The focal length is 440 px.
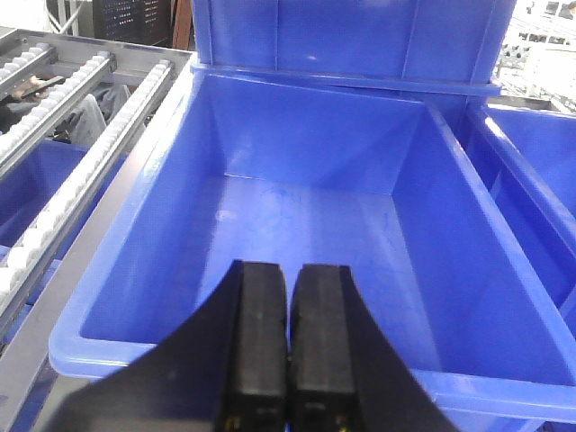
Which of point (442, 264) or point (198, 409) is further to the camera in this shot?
point (442, 264)

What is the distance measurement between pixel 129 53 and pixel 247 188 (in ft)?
2.100

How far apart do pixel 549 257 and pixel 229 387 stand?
49.2 centimetres

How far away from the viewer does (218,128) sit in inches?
26.57

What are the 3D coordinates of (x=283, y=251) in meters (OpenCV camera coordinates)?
(0.008, 0.075, 0.599)

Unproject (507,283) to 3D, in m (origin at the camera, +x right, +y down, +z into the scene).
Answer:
(0.194, 0.075, 0.378)

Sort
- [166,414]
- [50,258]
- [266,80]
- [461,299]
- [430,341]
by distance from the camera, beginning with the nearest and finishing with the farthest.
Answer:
[166,414], [461,299], [430,341], [50,258], [266,80]

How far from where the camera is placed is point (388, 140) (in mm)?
675

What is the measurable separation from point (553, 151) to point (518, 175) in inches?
9.87

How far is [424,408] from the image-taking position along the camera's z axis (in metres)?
0.069

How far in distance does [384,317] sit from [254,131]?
327 millimetres

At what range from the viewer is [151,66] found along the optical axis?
1141 millimetres

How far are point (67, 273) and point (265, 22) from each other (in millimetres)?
421

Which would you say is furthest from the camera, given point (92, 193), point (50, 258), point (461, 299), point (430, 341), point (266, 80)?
point (92, 193)

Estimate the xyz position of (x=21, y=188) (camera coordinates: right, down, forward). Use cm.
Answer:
(-63.7, -1.8, 111.7)

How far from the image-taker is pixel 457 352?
446 mm

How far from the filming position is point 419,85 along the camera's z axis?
659 mm

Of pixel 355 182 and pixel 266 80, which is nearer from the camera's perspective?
pixel 266 80

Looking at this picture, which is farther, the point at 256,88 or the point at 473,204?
the point at 256,88

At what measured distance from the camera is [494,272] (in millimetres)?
400

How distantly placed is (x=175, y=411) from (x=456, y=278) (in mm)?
458

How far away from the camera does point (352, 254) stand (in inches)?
23.93

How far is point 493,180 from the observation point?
58.3 cm
